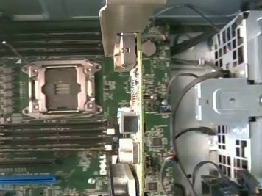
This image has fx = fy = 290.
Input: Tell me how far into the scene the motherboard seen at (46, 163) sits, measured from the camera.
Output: The depth is 36.1 centimeters.
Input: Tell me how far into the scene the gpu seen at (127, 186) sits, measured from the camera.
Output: The depth is 12.9 centimeters.
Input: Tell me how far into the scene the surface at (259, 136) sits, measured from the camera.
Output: The depth is 31.3 centimeters.
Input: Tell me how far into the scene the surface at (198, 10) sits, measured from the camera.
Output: The depth is 37.5 centimeters.
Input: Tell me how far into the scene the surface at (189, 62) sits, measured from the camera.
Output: The depth is 41.3 centimeters.
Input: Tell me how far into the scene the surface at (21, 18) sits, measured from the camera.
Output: The depth is 37.8 centimeters.
